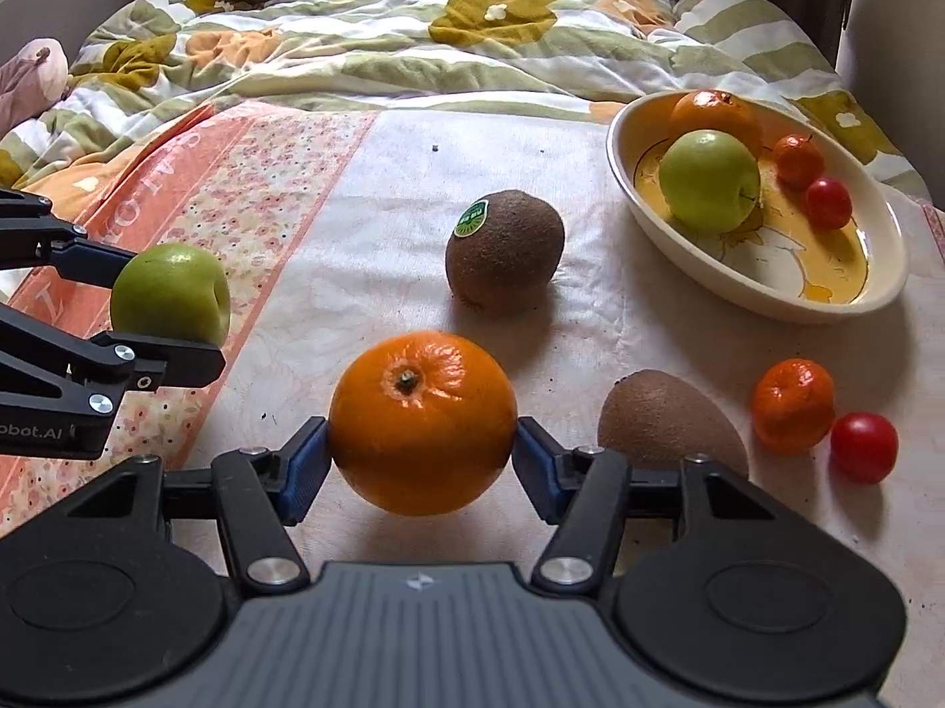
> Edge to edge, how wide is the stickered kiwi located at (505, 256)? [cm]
It measures about 4.8 cm.
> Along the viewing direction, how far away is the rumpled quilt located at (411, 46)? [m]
Depth: 0.841 m.
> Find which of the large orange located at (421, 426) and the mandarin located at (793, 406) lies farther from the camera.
The mandarin is further.
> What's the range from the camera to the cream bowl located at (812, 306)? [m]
Close to 0.161 m.
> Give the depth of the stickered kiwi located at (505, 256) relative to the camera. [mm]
203 mm, roughly.
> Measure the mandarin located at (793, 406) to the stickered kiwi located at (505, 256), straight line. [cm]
They're about 13.3 cm apart.
